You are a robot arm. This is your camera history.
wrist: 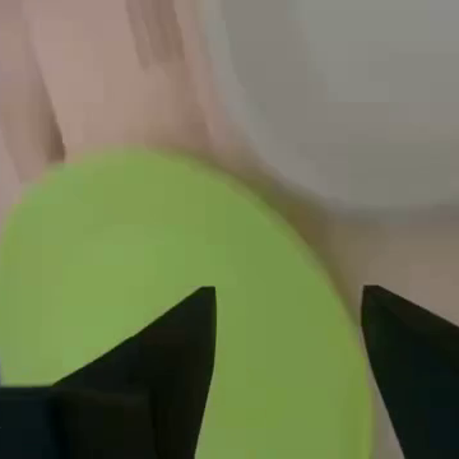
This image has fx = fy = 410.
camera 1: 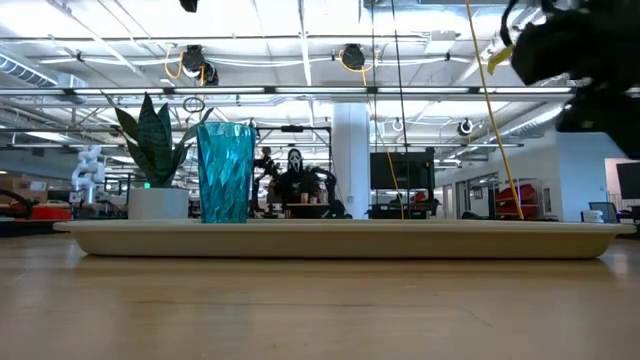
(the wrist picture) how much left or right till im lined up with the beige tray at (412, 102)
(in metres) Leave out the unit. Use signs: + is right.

0.044

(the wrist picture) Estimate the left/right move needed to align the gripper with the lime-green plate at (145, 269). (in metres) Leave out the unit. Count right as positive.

-0.060

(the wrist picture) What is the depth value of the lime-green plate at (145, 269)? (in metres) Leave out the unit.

0.197

